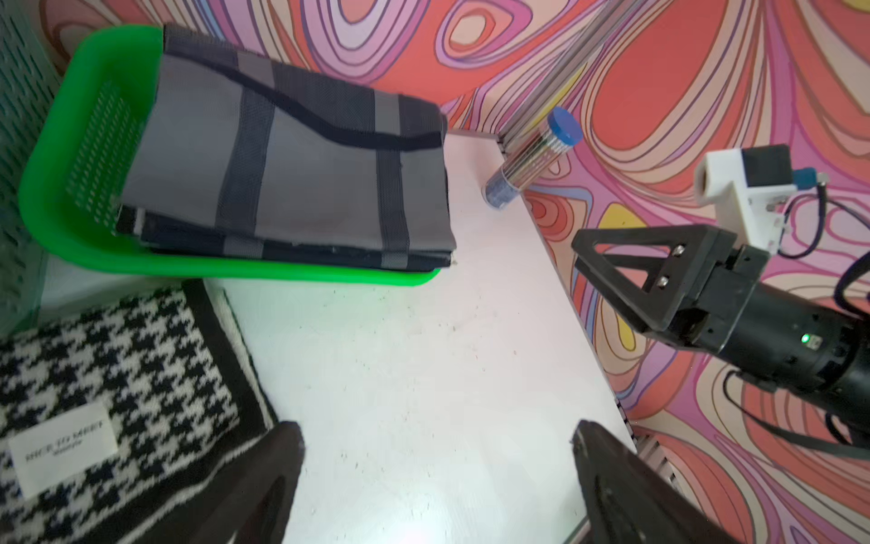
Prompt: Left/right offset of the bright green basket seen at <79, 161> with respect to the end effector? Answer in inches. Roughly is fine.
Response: 12 inches to the left to line up with the bright green basket seen at <79, 161>.

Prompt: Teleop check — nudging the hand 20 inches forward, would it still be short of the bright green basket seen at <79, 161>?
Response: No.

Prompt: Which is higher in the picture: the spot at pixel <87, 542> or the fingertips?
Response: In the picture, the fingertips appear higher than the spot at pixel <87, 542>.

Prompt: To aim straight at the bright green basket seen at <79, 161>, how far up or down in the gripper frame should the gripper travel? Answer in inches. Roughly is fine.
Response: 2 inches up in the tool frame.

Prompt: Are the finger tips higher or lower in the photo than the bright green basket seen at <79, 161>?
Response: The finger tips are lower in the photo.

